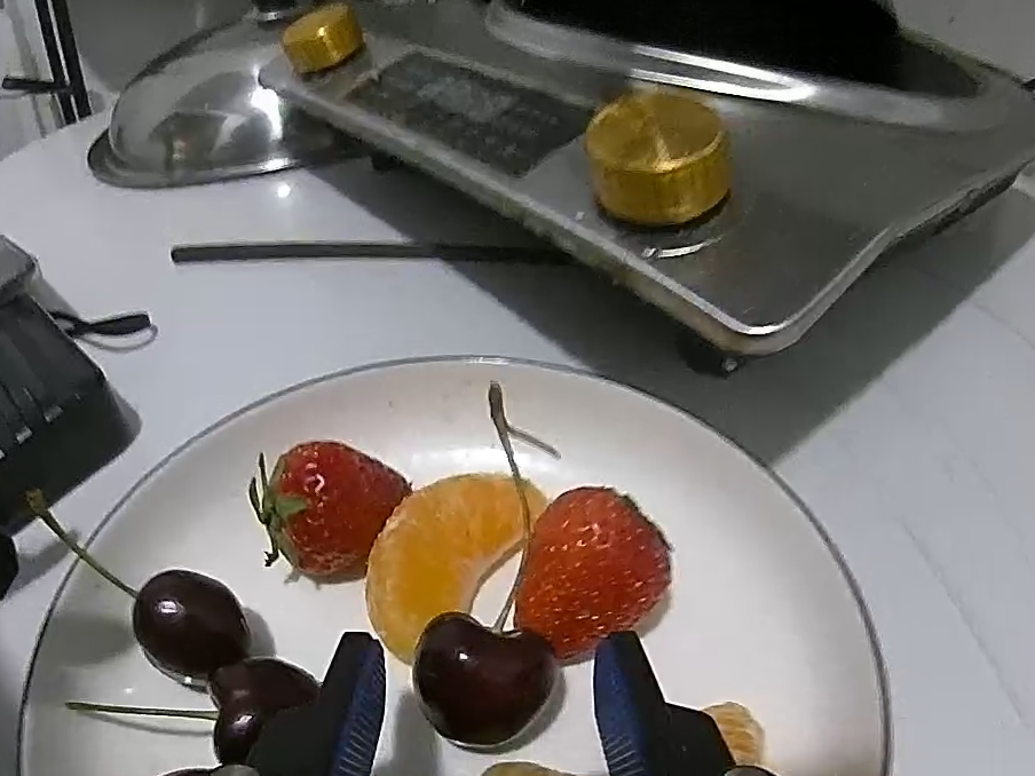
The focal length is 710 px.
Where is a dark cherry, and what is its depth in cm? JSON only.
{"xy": [484, 675], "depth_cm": 13.1}
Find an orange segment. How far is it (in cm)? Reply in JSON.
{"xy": [448, 559], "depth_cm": 16.2}
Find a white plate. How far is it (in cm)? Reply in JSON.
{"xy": [797, 519], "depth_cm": 15.1}
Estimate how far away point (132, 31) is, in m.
0.820
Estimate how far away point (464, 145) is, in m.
0.228
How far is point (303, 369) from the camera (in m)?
0.249
